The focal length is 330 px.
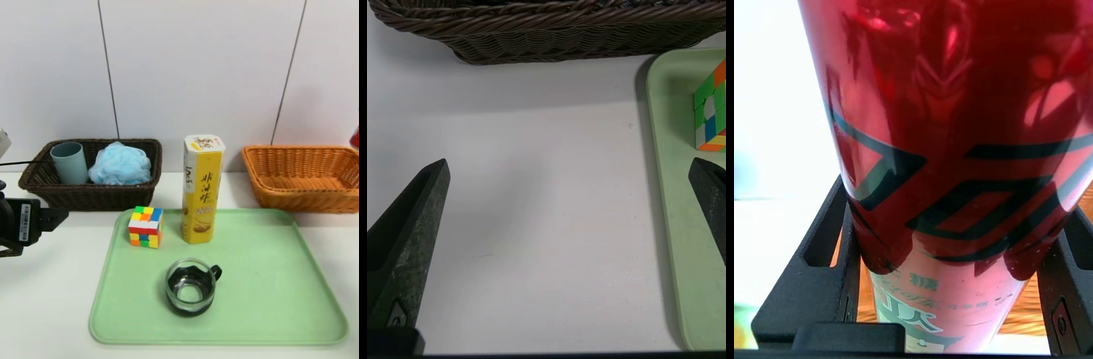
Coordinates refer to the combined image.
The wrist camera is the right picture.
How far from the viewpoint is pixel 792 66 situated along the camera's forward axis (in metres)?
0.328

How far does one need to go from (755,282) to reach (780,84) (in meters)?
0.247

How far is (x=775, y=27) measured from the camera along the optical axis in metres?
0.301

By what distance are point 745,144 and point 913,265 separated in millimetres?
404

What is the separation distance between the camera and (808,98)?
0.354 metres

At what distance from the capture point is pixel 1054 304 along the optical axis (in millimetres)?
94

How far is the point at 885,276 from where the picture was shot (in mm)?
100

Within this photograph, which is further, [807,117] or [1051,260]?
[807,117]

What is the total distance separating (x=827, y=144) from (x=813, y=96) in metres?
0.069

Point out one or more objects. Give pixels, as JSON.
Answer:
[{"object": "can", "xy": [972, 150]}]

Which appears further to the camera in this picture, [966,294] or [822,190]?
[822,190]

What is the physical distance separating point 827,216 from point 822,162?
334 mm

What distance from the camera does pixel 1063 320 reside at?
0.087 metres

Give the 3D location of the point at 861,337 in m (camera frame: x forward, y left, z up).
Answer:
(0.069, 0.011, -0.034)

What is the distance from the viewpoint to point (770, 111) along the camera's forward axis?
37.4 cm

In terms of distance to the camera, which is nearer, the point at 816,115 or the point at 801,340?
the point at 801,340

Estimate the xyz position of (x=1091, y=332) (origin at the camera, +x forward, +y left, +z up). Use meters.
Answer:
(0.072, -0.040, -0.035)

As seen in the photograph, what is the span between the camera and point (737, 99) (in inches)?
14.51
